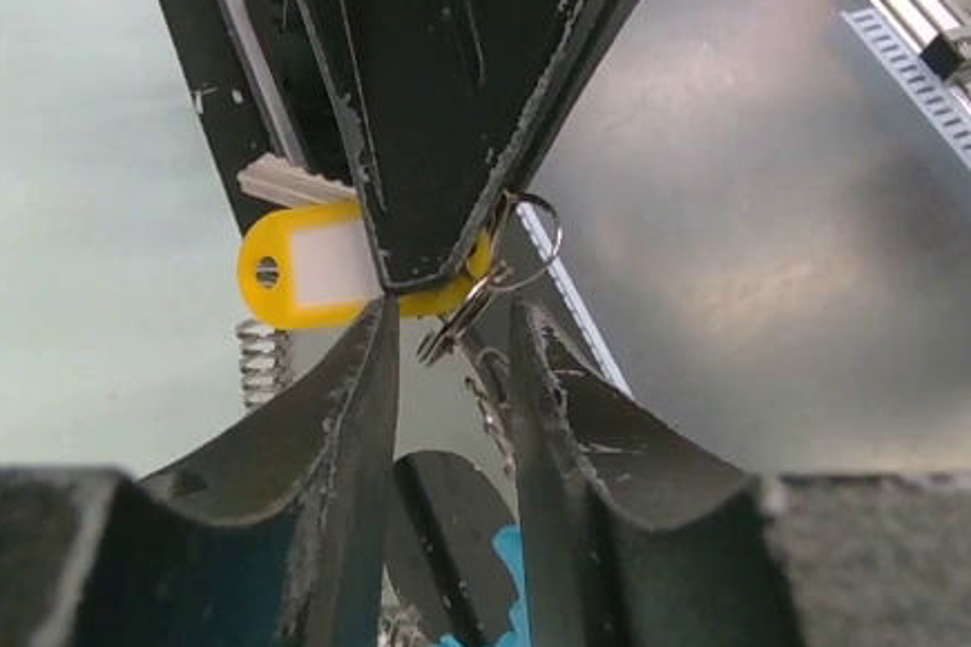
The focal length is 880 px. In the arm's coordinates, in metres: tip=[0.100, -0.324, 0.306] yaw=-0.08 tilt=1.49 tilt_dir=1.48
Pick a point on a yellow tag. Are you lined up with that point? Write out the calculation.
Yellow tag: at (306, 259)
Spot straight below the gripper: (450, 312)
Gap right in the picture: about -0.025 m
Gap up in the picture: about 0.009 m
Picture right, in the arm's axes = (cos(yaw), sin(yaw)) = (cos(-0.08), sin(-0.08)) = (0.997, -0.080)
Picture up, in the arm's axes = (-sin(yaw), cos(yaw)) = (0.080, 0.997)
Move = gap right * picture right + gap up * picture up = -0.025 * (0.997, -0.080) + 0.009 * (0.080, 0.997) = (-0.024, 0.011) m
Target = tip + move = (0.100, -0.324) + (-0.024, 0.011) = (0.076, -0.313) m
Distance to move = sqrt((-0.024)^2 + 0.011^2) = 0.026 m
Lined up (within 0.02 m)? 0.026 >= 0.02, so no
